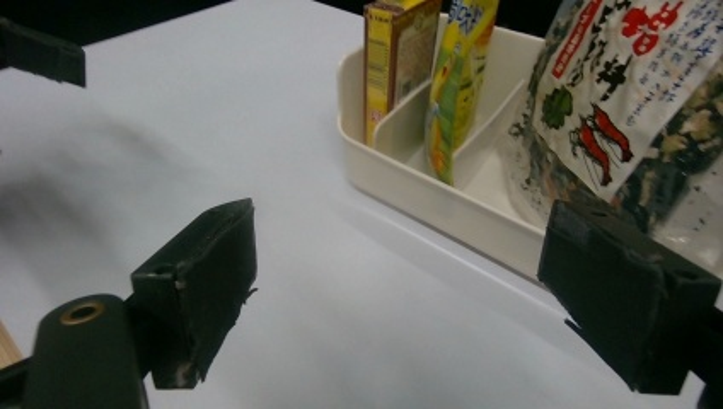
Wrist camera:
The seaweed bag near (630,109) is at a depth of 17.4 cm.
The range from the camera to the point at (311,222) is 26.2 cm.
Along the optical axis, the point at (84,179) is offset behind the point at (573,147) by 7.6 cm.
